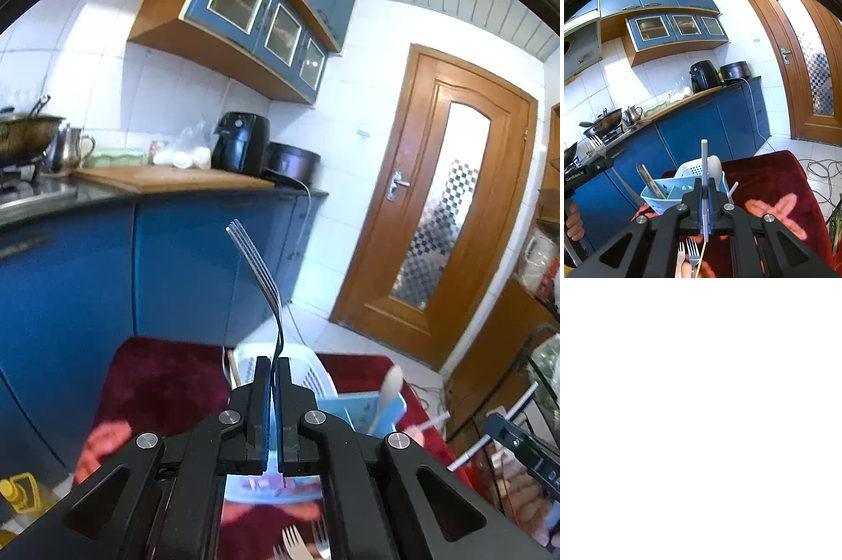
What's the depth of the point at (434,211) in this frame?
4.3 ft.
What's the depth of the point at (115,323) in this frame?
1.8 ft.
What's the depth of the point at (476,308) in this frame?
4.2 ft.
What's the depth of the point at (347,144) in this frame?
4.6 ft.
What's the depth of the point at (488,234) in this frame?
3.8 ft.
What's the depth of the point at (331,102) in this frame?
4.4 ft.
